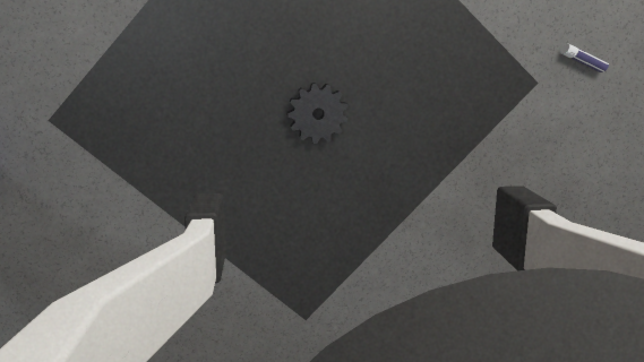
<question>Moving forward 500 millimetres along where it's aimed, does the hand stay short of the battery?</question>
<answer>No.</answer>
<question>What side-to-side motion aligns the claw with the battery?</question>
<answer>Right: 261 millimetres.</answer>
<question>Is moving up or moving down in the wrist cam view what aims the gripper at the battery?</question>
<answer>Up.</answer>
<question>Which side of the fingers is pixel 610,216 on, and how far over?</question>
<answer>Right: 320 millimetres.</answer>
